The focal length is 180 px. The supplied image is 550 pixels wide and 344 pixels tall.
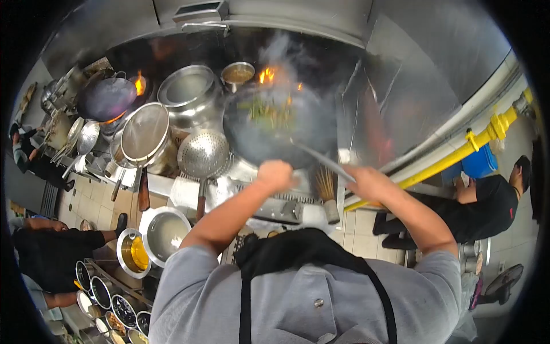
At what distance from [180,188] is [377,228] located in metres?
1.591

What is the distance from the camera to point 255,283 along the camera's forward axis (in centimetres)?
19.7

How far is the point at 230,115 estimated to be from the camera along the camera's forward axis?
0.609 meters

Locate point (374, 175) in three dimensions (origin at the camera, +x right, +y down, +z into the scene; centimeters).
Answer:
(20.4, -0.6, 32.2)

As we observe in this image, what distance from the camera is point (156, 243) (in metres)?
0.663

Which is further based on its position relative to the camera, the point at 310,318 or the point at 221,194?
the point at 221,194

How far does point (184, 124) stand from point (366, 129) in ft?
2.867

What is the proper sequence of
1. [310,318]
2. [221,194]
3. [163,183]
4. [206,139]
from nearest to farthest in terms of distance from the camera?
[310,318], [221,194], [163,183], [206,139]

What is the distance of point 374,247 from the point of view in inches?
53.30

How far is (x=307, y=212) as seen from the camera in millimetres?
655

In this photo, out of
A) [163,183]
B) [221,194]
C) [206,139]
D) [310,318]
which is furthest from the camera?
[206,139]

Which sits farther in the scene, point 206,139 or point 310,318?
point 206,139

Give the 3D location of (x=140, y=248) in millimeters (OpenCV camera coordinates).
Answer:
(-771, 395, 727)

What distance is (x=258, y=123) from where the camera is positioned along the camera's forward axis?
2.391 ft

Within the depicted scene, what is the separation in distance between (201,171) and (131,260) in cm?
70.2

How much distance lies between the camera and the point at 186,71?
70.7 centimetres

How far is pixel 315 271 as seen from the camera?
23.0 cm

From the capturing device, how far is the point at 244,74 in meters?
0.842

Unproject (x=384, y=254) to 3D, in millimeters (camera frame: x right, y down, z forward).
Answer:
(1059, 731, 1356)

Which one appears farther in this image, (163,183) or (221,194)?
(163,183)

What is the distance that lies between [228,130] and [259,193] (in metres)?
0.314

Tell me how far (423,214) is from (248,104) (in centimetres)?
68.4

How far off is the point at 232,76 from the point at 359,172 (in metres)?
0.862
